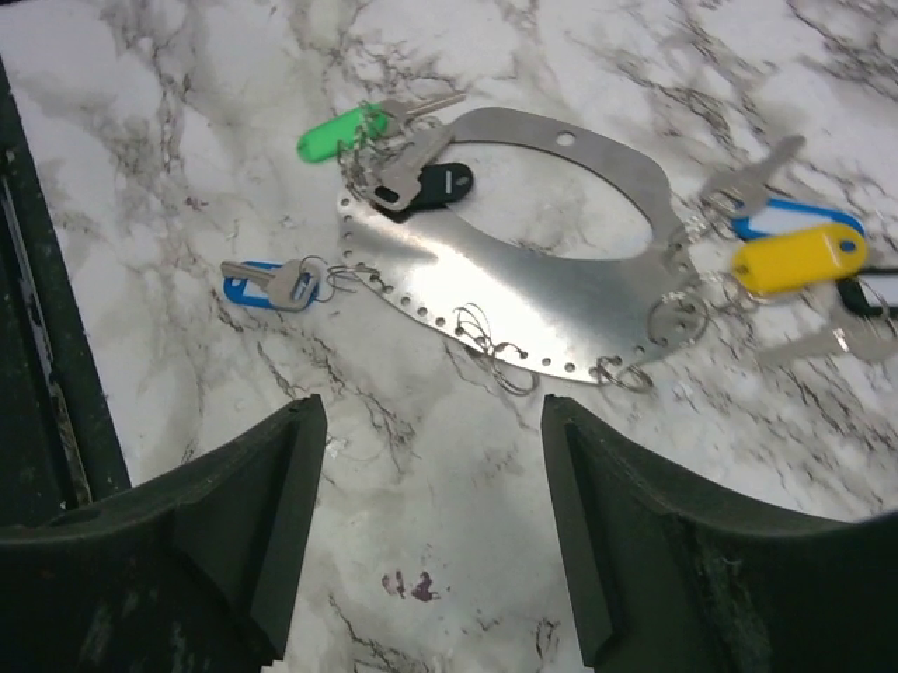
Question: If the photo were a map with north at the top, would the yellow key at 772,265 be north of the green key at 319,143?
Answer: no

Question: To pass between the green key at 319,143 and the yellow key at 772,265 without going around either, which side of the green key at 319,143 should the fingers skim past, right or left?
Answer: right

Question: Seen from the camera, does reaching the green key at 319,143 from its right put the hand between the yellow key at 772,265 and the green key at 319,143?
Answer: yes

